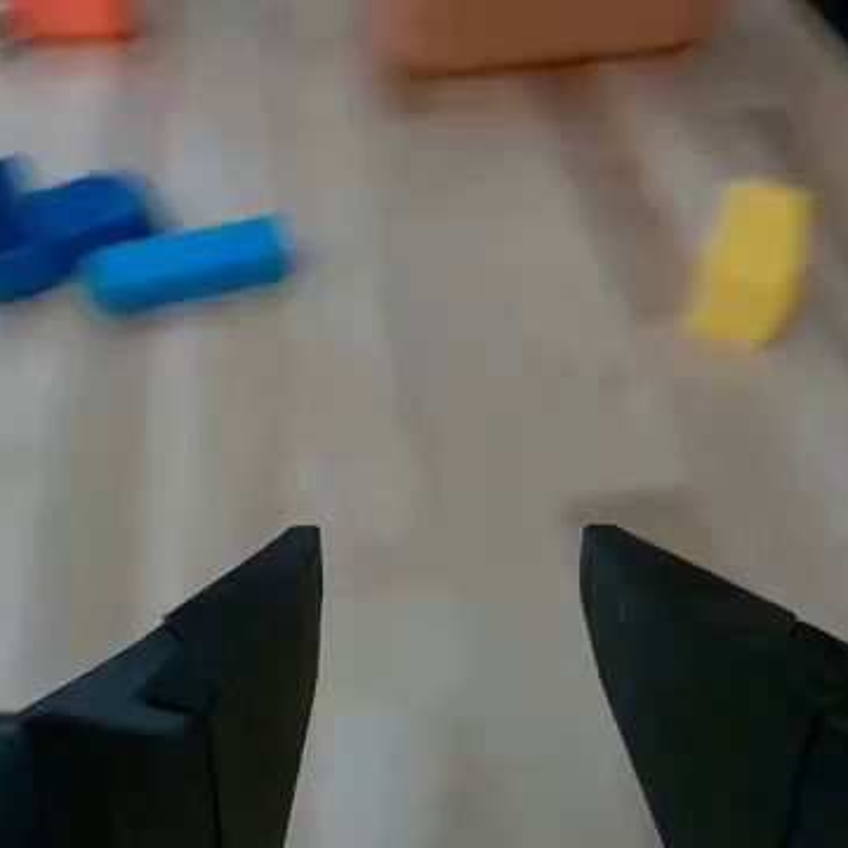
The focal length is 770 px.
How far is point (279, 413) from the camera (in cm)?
27.6
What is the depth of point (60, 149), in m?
0.369
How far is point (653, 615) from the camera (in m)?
0.083
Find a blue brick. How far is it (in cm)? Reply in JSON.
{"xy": [154, 272], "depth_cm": 29.8}
